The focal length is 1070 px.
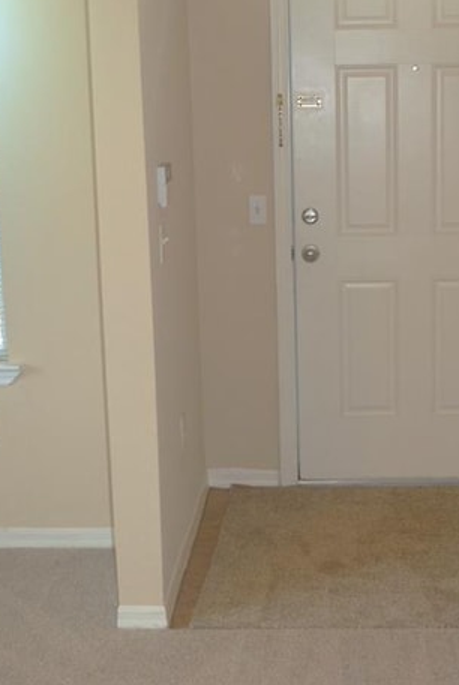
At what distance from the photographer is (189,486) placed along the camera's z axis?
12.4 ft

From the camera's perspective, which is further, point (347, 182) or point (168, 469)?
point (347, 182)

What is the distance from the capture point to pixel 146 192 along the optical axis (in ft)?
9.62

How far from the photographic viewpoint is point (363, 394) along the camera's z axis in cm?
417

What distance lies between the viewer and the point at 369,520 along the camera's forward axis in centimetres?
386

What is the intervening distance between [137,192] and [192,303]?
3.62 ft

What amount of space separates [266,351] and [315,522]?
0.70m

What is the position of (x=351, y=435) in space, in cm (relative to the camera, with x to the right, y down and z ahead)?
(48, 37, 420)

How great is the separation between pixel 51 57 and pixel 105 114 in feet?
2.23

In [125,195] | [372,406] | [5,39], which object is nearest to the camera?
[125,195]

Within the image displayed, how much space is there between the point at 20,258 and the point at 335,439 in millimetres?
1426

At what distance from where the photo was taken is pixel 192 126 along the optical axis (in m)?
4.00

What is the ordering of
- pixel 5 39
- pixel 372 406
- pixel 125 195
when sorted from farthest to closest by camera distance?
pixel 372 406 → pixel 5 39 → pixel 125 195

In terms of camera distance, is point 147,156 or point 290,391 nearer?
point 147,156

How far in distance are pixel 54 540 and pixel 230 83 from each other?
1.77m

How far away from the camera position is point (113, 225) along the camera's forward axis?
2.94 meters

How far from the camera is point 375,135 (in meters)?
3.96

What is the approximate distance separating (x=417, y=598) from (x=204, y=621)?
25.7 inches

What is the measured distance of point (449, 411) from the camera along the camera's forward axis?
4.15 m

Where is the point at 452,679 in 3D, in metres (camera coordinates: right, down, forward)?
(0.58, 0.89, 2.77)

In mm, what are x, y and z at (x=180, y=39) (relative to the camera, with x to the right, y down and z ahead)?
(-165, -1042, 3718)

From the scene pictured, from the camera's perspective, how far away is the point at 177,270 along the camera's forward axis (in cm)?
360

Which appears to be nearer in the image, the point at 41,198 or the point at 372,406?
the point at 41,198
